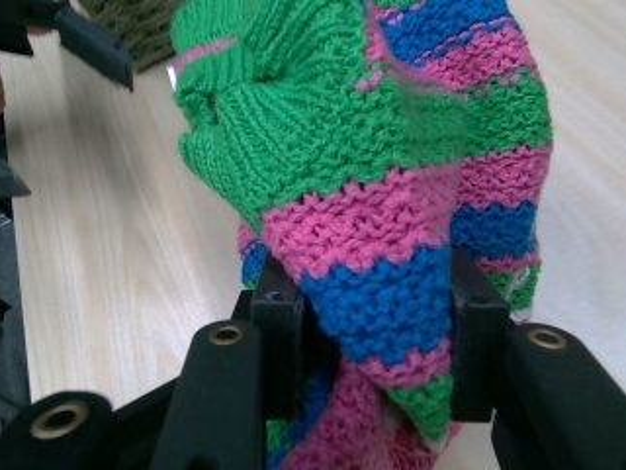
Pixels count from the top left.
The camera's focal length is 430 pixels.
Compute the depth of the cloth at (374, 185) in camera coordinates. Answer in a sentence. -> Relative to the camera, the cloth at (374, 185) sits at a depth of 66 mm.
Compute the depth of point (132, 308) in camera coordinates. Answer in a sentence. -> Relative to the camera, point (132, 308) sits at a depth of 217 mm.
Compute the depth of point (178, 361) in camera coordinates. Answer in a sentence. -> Relative to the camera, point (178, 361) sits at a depth of 197 mm.
